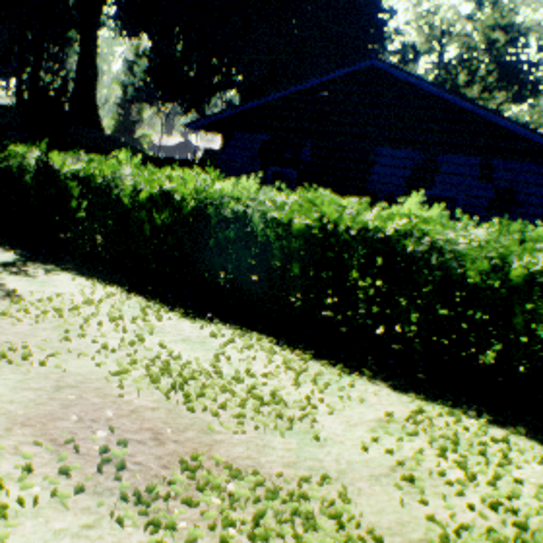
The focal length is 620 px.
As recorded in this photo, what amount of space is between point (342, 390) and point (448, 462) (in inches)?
73.1

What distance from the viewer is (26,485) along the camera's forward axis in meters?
4.51

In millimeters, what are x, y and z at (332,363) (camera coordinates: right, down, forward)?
(861, 1425, 9385)

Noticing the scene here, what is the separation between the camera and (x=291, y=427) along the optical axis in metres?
6.73

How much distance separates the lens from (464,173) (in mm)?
17212

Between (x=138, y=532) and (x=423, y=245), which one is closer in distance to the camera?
(x=138, y=532)

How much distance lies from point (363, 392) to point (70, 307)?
495 centimetres

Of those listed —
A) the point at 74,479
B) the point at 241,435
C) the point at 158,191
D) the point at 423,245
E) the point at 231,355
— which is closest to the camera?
the point at 74,479

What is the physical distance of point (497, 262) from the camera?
924cm

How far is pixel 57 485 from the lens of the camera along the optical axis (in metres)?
4.71

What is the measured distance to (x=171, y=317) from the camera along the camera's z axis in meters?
10.5

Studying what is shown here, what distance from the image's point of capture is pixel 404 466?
6.42 meters

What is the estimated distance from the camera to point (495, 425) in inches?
325

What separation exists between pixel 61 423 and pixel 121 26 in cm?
5418

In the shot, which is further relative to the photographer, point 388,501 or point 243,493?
point 388,501

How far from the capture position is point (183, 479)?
5.15 m

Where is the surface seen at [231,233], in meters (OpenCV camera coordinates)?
(-0.81, -0.64, 11.77)

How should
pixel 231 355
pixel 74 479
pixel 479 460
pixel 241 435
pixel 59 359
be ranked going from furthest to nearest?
pixel 231 355 → pixel 59 359 → pixel 479 460 → pixel 241 435 → pixel 74 479

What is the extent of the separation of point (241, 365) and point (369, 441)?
237 centimetres

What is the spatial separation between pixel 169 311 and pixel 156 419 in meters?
4.71

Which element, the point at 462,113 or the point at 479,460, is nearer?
the point at 479,460

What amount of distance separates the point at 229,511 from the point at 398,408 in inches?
153

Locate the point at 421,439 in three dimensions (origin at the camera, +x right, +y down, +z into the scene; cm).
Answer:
(167, 196, 725)
